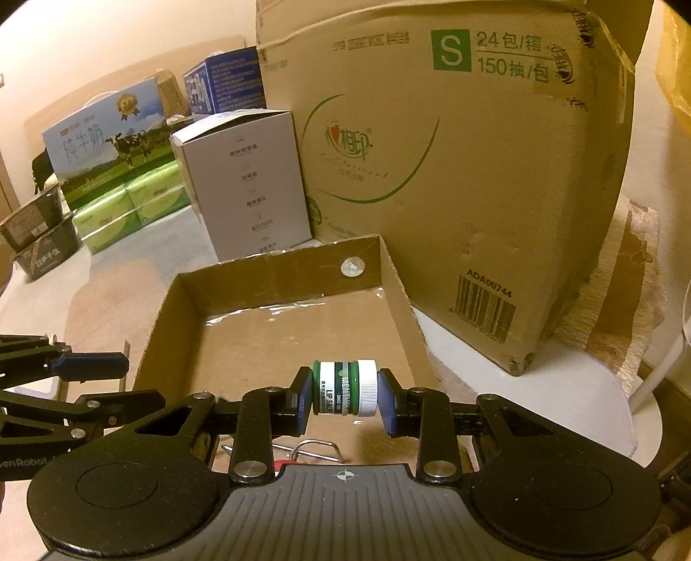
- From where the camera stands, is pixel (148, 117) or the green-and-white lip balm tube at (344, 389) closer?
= green-and-white lip balm tube at (344, 389)
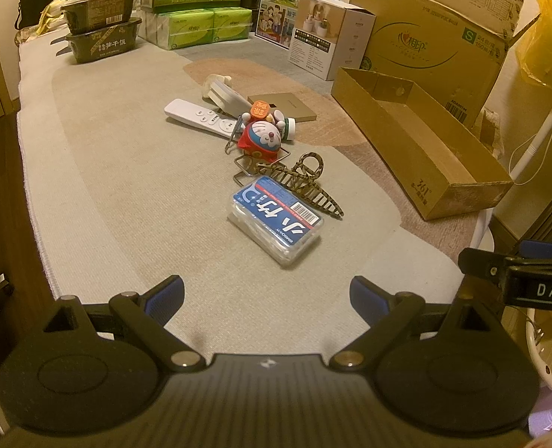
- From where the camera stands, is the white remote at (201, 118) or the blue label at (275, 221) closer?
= blue label
